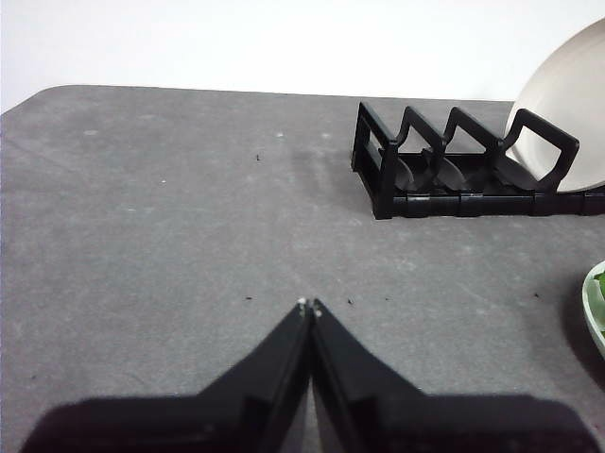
> Work out how far the point at column 519, row 73 is from the camera's viewpoint.
Roughly 30.2 inches.
> How much further from the lens than the point at column 367, row 383 is the point at column 75, row 161?
Roughly 15.1 inches.
> How far off is the point at column 566, row 256 from whoever took this picture?
Roughly 14.8 inches.
> What's the camera depth reading for the point at column 341, row 168?
Roughly 19.6 inches.
